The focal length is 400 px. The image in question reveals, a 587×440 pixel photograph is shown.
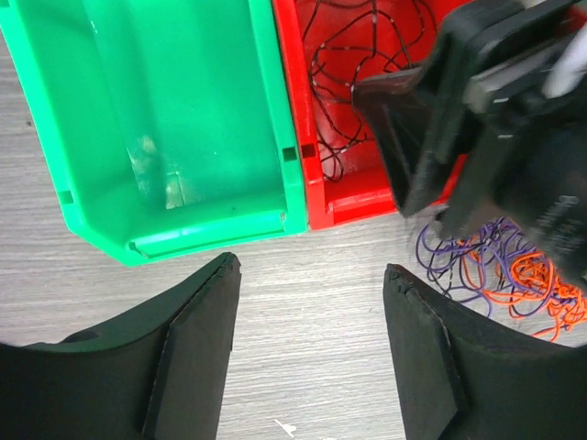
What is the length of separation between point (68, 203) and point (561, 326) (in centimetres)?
37.6

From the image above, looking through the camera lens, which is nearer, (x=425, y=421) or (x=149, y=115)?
(x=425, y=421)

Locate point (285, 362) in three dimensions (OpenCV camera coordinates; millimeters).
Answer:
(-6, 115, 320)

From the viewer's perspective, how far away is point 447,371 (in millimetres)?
75

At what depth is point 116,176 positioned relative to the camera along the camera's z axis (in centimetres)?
24.8

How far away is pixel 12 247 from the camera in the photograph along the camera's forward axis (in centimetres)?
28.7

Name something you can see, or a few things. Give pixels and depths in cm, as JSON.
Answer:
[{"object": "green bin", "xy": [159, 120], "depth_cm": 26.8}]

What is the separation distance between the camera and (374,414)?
0.34m

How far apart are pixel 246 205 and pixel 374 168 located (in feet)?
0.31

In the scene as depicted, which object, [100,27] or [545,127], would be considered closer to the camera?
[545,127]

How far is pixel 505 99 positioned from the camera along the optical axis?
103 mm

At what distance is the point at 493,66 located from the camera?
107 mm

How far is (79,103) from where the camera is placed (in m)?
0.22

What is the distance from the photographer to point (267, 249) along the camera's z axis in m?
0.30

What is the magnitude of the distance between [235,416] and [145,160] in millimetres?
217

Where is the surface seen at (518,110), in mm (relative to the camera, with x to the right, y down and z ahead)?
(62, -30, 105)

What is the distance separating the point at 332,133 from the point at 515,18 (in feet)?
0.57

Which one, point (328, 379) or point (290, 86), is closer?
point (290, 86)
